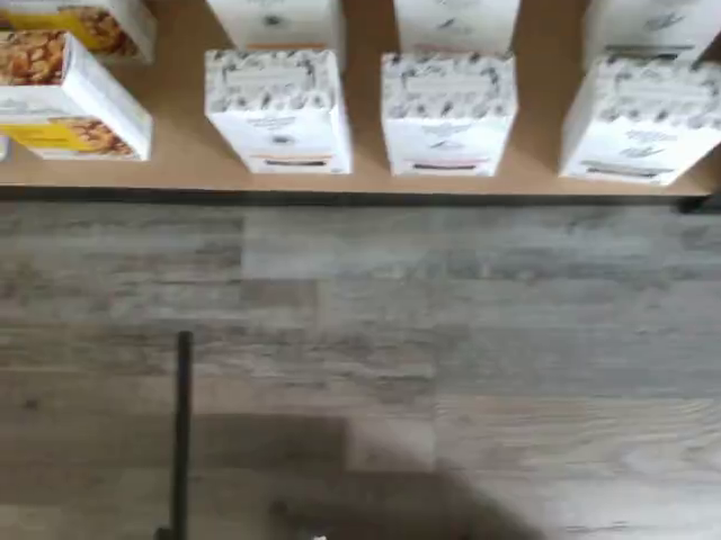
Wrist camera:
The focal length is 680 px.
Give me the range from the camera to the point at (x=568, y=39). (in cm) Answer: around 81.1 centimeters
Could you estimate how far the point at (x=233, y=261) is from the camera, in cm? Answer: around 87.7 centimeters
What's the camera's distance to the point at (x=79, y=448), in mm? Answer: around 856 millimeters
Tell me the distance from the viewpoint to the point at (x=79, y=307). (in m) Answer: around 0.885 meters
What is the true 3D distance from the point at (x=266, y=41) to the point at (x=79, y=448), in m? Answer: around 0.546 meters
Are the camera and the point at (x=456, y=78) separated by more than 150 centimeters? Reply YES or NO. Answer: NO
